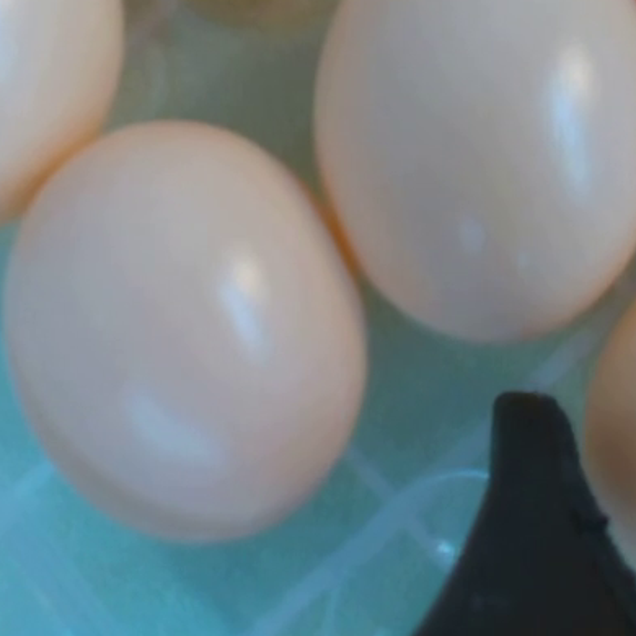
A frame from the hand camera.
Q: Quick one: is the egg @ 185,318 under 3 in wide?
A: Yes
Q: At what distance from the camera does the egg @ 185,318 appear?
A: Around 4.4 in
